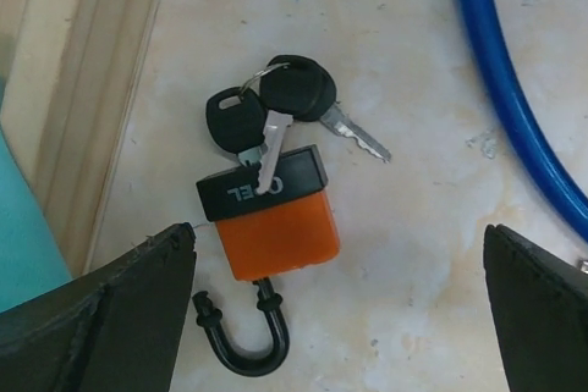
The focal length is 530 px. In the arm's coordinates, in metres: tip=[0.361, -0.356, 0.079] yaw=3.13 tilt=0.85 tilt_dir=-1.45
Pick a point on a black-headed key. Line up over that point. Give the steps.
Black-headed key: at (298, 88)
Where the gripper would land: (362, 215)
Error right in the picture ≈ -0.021 m
Error up in the picture ≈ 0.048 m
Picture right, in the arm's axes = (cos(yaw), sin(yaw)) = (cos(3.13), sin(3.13)) = (-1.000, 0.012)
Picture up, in the arm's axes = (-sin(yaw), cos(yaw)) = (-0.012, -1.000)
Move = error right · picture right + error up · picture up = -0.021 · (-1.000, 0.012) + 0.048 · (-0.012, -1.000) = (0.020, -0.048) m
Target = tip + move = (0.361, -0.356) + (0.020, -0.048) = (0.381, -0.404) m
Length of the move = √(0.020² + (-0.048)²) = 0.052 m
Lined up to begin with (within 0.02 m)? 0.052 ≥ 0.02, so no
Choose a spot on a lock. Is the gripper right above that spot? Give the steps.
Lock: at (278, 228)
Where the gripper would land: (362, 215)
Error right in the picture ≈ -0.028 m
Error up in the picture ≈ -0.003 m
Picture right, in the arm's axes = (cos(yaw), sin(yaw)) = (cos(3.13), sin(3.13)) = (-1.000, 0.012)
Picture up, in the arm's axes = (-sin(yaw), cos(yaw)) = (-0.012, -1.000)
Move = error right · picture right + error up · picture up = -0.028 · (-1.000, 0.012) + (-0.003) · (-0.012, -1.000) = (0.028, 0.003) m
Target = tip + move = (0.361, -0.356) + (0.028, 0.003) = (0.389, -0.353) m
Length of the move = √(0.028² + 0.003²) = 0.028 m
Lined up (within 0.02 m)? 0.028 ≥ 0.02, so no
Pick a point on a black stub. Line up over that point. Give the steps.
Black stub: at (227, 189)
Where the gripper would land: (362, 215)
Error right in the picture ≈ -0.045 m
Error up in the picture ≈ 0.011 m
Picture right, in the arm's axes = (cos(yaw), sin(yaw)) = (cos(3.13), sin(3.13)) = (-1.000, 0.012)
Picture up, in the arm's axes = (-sin(yaw), cos(yaw)) = (-0.012, -1.000)
Move = error right · picture right + error up · picture up = -0.045 · (-1.000, 0.012) + 0.011 · (-0.012, -1.000) = (0.045, -0.012) m
Target = tip + move = (0.361, -0.356) + (0.045, -0.012) = (0.406, -0.368) m
Length of the move = √(0.045² + (-0.012)²) = 0.047 m
Lined up to begin with (within 0.02 m)? 0.047 ≥ 0.02, so no
